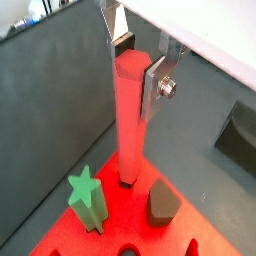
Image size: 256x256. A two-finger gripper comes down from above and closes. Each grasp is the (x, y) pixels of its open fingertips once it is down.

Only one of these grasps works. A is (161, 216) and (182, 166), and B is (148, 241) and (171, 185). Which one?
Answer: B

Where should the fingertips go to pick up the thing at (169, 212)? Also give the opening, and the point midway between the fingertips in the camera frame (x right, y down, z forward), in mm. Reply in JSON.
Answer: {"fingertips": [[141, 193], [178, 229]], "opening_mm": 63, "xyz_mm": [50, 90, 229]}

